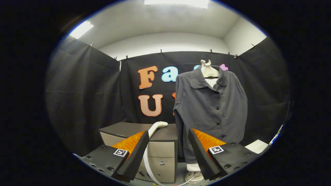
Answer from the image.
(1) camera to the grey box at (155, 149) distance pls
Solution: 38.9 cm
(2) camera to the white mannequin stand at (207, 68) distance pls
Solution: 50.4 cm
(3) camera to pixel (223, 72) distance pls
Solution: 45.8 cm
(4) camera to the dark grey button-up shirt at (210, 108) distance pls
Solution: 42.4 cm
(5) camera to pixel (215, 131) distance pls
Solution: 39.1 cm
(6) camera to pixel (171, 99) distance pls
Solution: 108.9 cm
